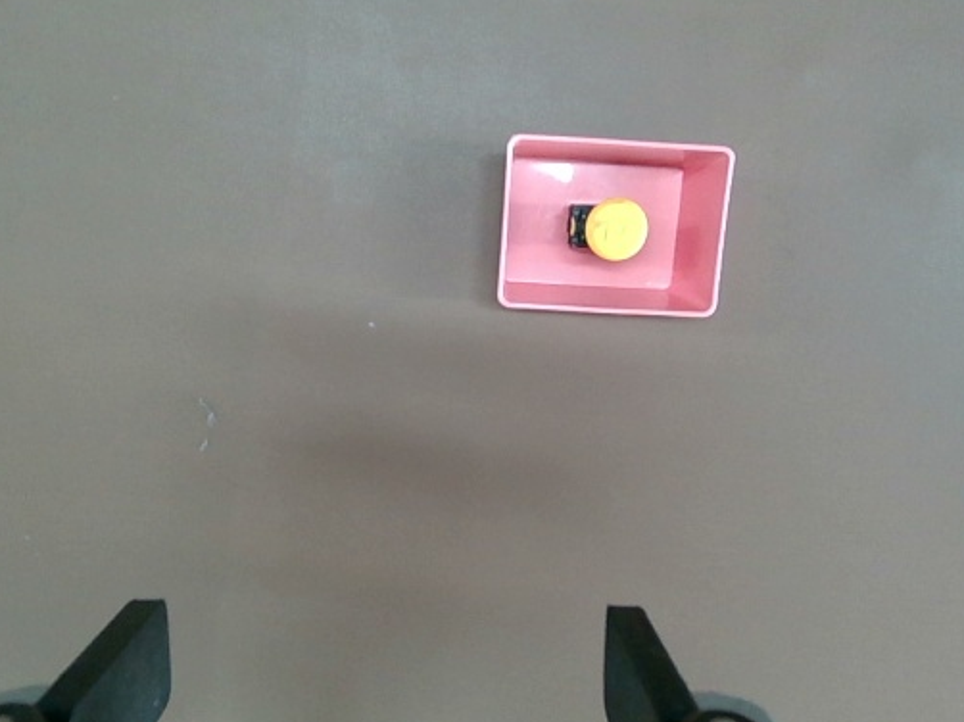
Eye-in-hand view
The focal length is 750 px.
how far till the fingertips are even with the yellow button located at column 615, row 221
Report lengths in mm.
approx. 311 mm
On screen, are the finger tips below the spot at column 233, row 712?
no
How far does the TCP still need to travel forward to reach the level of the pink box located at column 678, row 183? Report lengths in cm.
approx. 38.6 cm
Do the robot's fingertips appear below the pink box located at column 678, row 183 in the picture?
yes
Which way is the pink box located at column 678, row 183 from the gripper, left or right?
right
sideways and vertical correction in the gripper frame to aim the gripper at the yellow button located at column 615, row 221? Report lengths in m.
0.121 m to the right, 0.107 m up
